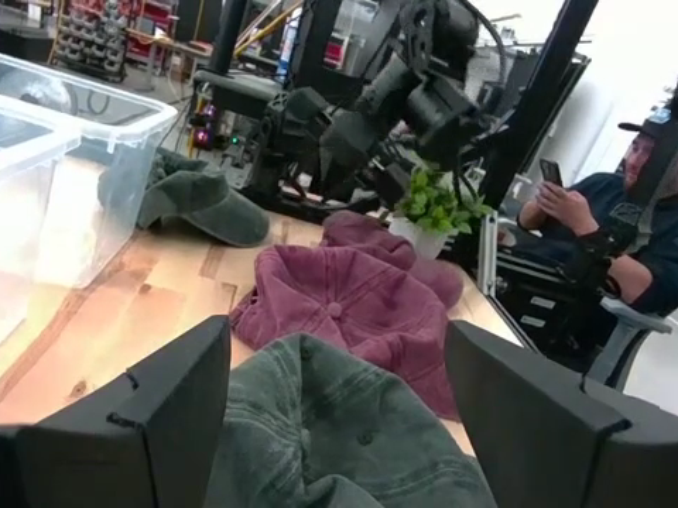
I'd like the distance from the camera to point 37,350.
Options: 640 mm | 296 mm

296 mm

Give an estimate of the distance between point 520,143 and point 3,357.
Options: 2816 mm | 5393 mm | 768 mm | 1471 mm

768 mm

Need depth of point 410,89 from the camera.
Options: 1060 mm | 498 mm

498 mm

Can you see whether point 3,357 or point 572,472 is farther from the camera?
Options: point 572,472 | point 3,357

point 3,357

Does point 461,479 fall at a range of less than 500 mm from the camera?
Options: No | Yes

Yes

